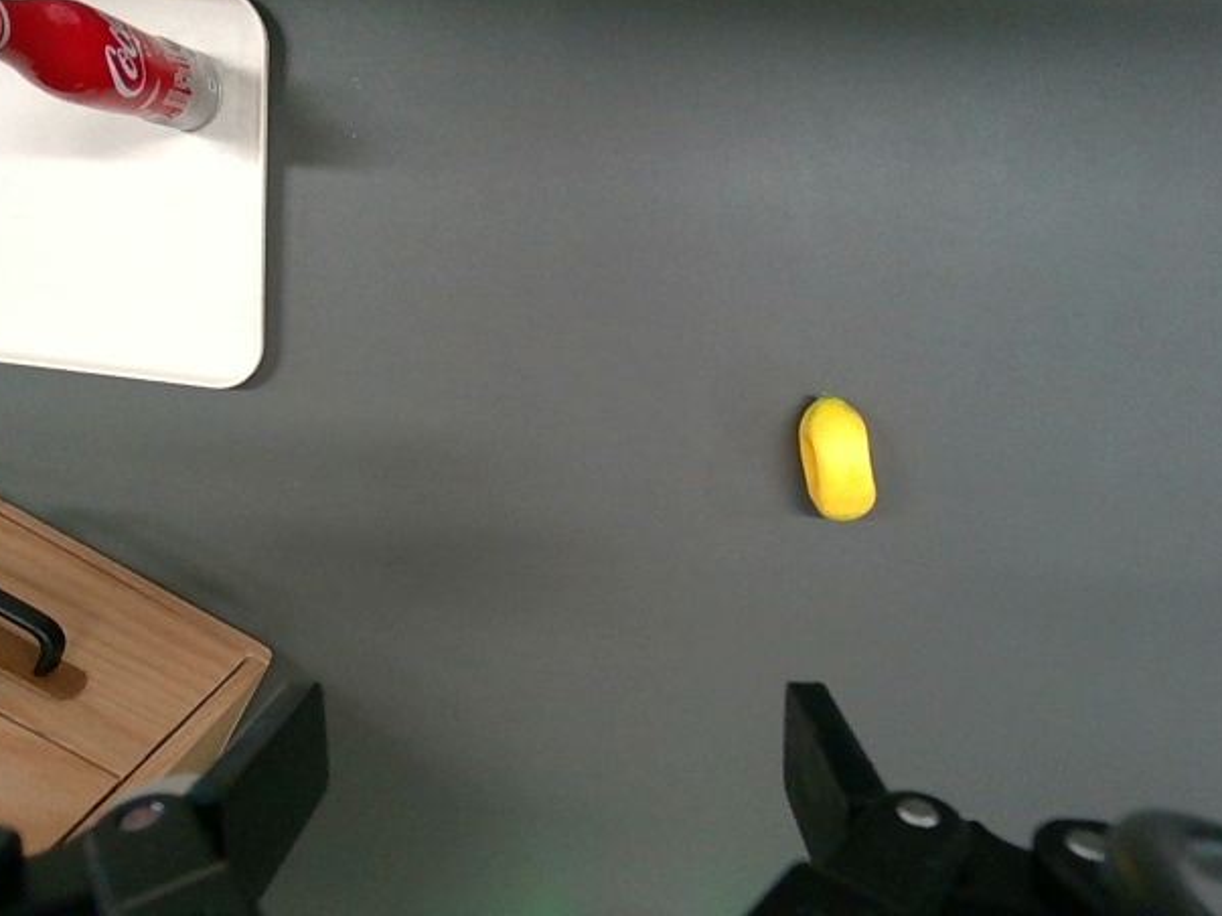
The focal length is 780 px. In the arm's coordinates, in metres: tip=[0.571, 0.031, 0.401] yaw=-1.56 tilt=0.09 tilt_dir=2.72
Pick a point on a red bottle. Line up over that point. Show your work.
Red bottle: at (92, 57)
Going straight down, the gripper lands at: (606, 384)
Error right in the image ≈ -0.265 m
Error up in the image ≈ 0.197 m
Image right, in the arm's axes = (cos(yaw), sin(yaw)) = (cos(-1.56), sin(-1.56)) = (0.011, -1.000)
Image up, in the arm's axes = (-sin(yaw), cos(yaw)) = (1.000, 0.011)
Move = error right × image right + error up × image up = -0.265 × (0.011, -1.000) + 0.197 × (1.000, 0.011) = (0.194, 0.267) m
Goal = tip + move = (0.571, 0.031) + (0.194, 0.267) = (0.765, 0.298) m
Distance to move = √(0.194² + 0.267²) = 0.330 m
Lined up before the move (within 0.02 m)? 0.330 ≥ 0.02, so no
